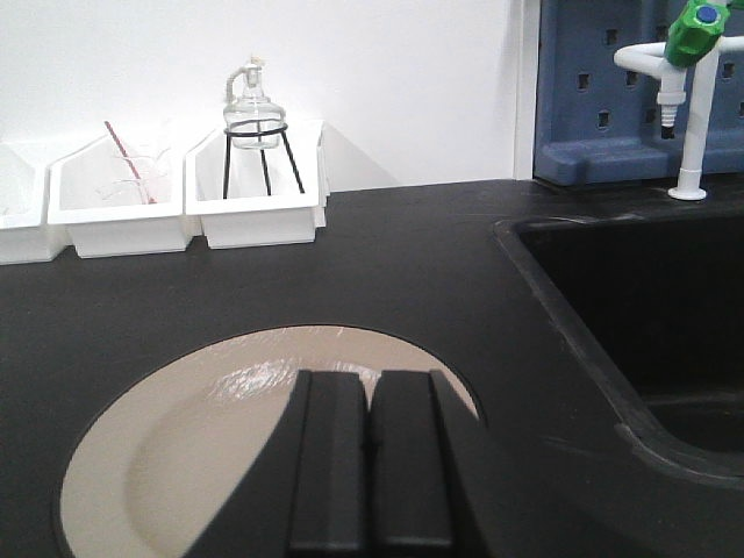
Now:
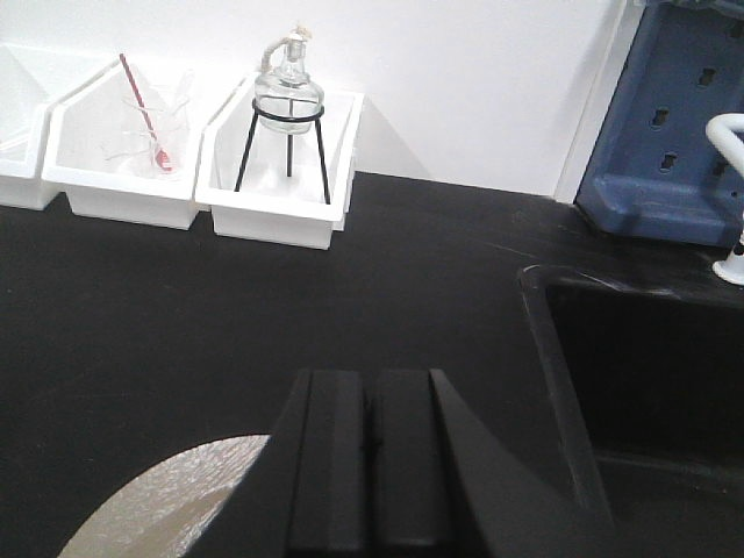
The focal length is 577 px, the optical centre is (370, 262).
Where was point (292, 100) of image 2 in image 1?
[258, 121]
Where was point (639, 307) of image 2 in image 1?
[609, 235]
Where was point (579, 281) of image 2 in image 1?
[548, 223]
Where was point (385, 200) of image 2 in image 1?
[361, 204]
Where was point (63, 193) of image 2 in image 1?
[70, 245]
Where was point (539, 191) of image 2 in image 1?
[500, 175]
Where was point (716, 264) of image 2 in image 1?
[670, 191]
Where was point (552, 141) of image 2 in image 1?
[498, 126]
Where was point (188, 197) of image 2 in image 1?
[179, 213]
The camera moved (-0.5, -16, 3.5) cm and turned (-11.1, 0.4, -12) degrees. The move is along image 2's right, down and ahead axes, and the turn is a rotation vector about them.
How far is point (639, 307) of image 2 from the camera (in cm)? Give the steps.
Same point in image 1: (609, 235)
Lens distortion: small
Without the rotation = (609, 235) rotated by (11.1, -0.4, 12) degrees = (621, 173)
Disparity in y = 173 - 307 = -134 px
Pixels from centre = 173 - 262 = -89 px
Depth = (focal length * move down - pixels from centre * move ahead) / disparity = (577 * (-16) - (-89) * 3.5) / (-134) = (-9232 - (-311.5)) / (-134) = -8920.5 / (-134) = 66.6 cm
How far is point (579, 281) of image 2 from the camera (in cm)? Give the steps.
Same point in image 1: (548, 223)
Lens distortion: small
Without the rotation = (548, 223) rotated by (11.1, -0.4, 12) degrees = (564, 148)
Disparity in y = 148 - 281 = -133 px
Pixels from centre = 148 - 262 = -114 px
Depth = (focal length * move down - pixels from centre * move ahead) / disparity = (577 * (-16) - (-114) * 3.5) / (-133) = (-9232 - (-399)) / (-133) = -8833 / (-133) = 66.4 cm
